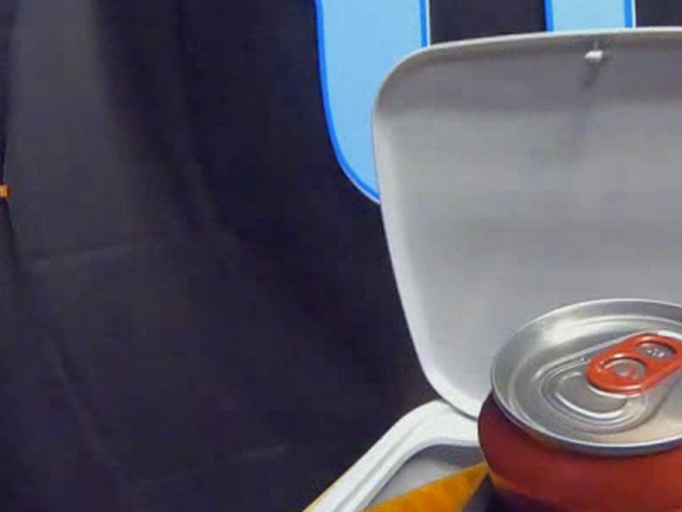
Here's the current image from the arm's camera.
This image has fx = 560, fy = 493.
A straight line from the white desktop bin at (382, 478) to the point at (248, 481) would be 0.694 m long.
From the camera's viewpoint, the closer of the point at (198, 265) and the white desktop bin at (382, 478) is the white desktop bin at (382, 478).
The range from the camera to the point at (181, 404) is 0.773 m.
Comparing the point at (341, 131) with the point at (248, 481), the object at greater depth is the point at (248, 481).
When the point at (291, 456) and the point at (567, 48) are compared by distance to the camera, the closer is the point at (567, 48).
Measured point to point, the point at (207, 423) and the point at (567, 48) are 0.786 m apart.
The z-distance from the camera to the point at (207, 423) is 0.796 m.
